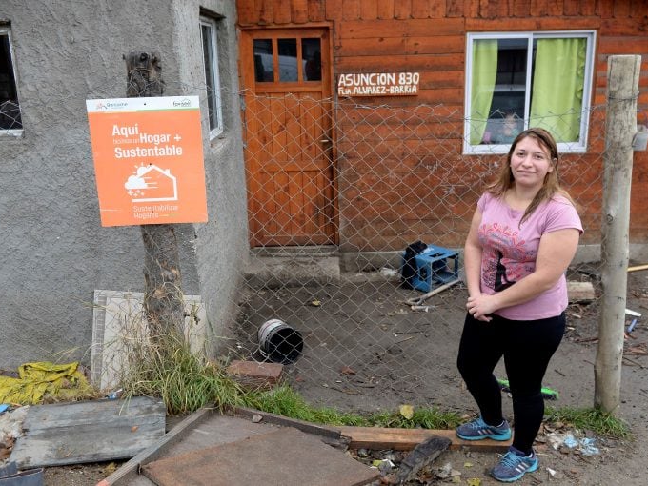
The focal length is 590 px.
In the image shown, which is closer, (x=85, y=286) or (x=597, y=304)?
(x=85, y=286)

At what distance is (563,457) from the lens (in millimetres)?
3380

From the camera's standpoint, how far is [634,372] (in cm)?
472

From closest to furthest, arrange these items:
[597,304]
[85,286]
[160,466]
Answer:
[160,466], [85,286], [597,304]

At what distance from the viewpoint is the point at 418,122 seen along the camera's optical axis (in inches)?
271

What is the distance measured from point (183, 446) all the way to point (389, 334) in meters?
2.79

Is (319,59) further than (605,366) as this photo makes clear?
Yes

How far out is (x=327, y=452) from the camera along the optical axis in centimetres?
323

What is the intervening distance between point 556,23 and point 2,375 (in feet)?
21.7

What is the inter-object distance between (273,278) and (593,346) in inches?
136

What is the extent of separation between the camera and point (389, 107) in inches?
258

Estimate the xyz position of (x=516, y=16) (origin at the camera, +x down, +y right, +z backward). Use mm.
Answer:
(-2580, 2189, -6665)

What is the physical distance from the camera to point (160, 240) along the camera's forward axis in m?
3.56

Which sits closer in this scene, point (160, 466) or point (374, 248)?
point (160, 466)

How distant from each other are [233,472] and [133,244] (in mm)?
2112

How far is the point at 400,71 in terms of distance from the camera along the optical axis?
22.2ft

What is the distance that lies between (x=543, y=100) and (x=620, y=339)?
4.28 meters

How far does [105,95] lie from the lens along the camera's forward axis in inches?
166

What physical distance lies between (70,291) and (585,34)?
6.16 m

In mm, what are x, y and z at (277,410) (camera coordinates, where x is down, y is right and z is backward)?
(1062, -293, -3722)

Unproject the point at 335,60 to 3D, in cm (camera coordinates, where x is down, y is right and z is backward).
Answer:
(-209, 14, -671)

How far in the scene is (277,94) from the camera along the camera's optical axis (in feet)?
22.8

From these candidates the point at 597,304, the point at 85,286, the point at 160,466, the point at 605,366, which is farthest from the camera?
the point at 597,304
